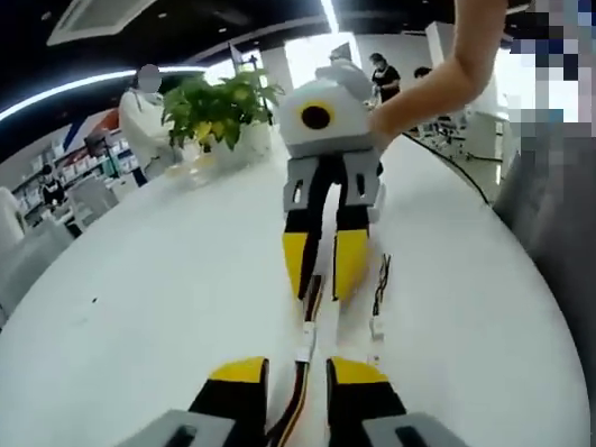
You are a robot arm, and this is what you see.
1. Determine whether point 109,346 or the potted plant at pixel 219,105 is closer to the camera.
point 109,346
2. How far apart are the white table at pixel 135,307 and the potted plant at pixel 219,105 in real space, point to point? I need it in centimeters. Round it.
54
3. From this vantage point, how far off is the white plug at pixel 376,329? I need it in centimeters. Round it.
16
4. What is the distance between the camera and point 479,139? I need it in centimeters. Round it.
266
5. Would you say point 103,290 lies more than 10 centimetres from where the camera is? (Y/N)
Y
